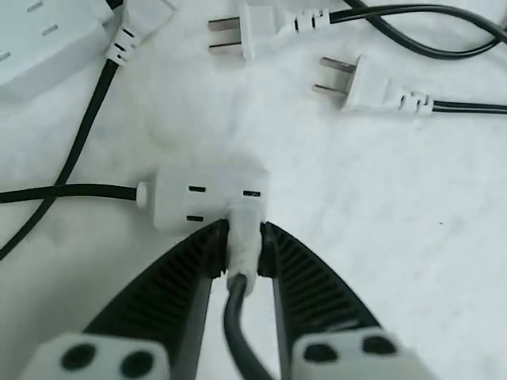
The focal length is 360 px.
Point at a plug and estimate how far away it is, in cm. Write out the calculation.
Pixel: (363, 87)
Edges: (372, 111), (375, 64)
Size in the image = √((375 − 372)² + (111 − 64)²) = 47 px
Physical size ≈ 2.0 cm
Depth = focal length × physical size / size in the image = 360 × 2.0 / 47 = 15.3 cm
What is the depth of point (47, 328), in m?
0.16
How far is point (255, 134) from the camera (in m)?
0.17
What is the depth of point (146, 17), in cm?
15.6
